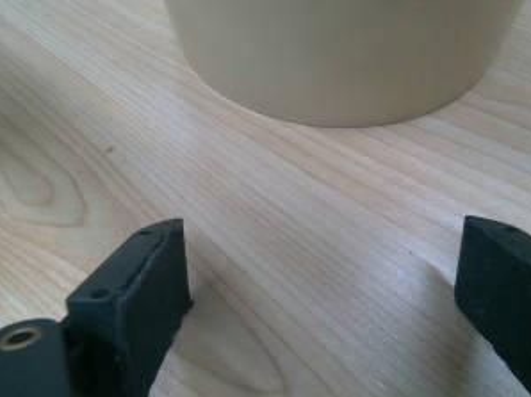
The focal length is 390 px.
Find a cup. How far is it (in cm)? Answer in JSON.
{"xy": [325, 63], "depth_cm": 11.2}
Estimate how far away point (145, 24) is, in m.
0.163
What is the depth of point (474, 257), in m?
0.083
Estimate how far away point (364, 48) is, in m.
0.108
